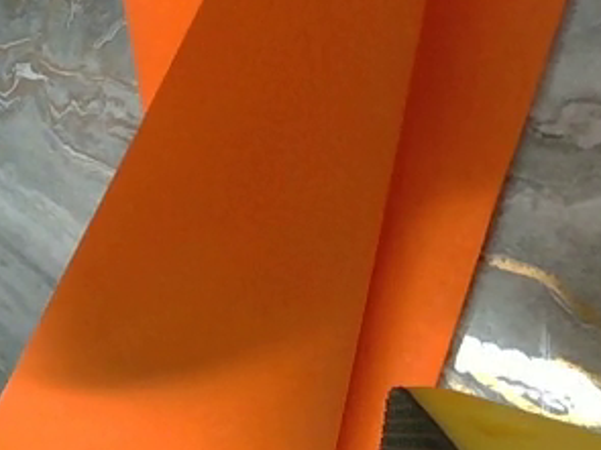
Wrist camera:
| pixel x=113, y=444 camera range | 0.110 metres |
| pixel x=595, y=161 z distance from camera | 0.099 metres |
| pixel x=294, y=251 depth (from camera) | 0.100 metres |
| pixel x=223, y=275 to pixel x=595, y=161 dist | 0.046 metres |
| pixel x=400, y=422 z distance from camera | 0.093 metres |
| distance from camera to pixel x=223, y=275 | 0.099 metres |
